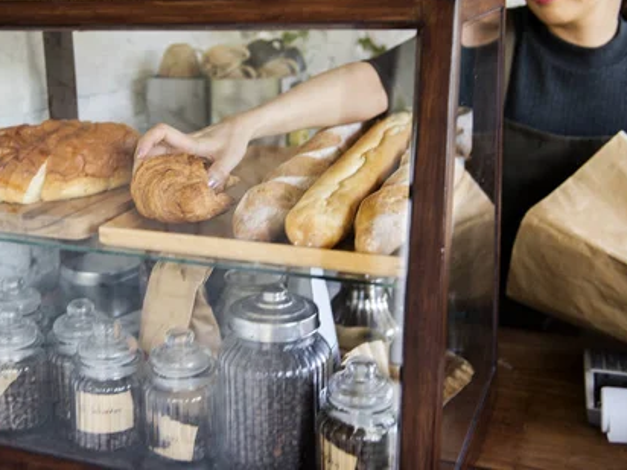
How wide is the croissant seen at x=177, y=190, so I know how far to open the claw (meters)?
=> 0.097 meters
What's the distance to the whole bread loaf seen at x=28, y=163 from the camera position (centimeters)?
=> 203.7 centimeters
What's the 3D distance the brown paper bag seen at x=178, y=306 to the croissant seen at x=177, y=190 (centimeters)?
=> 17.5 centimeters
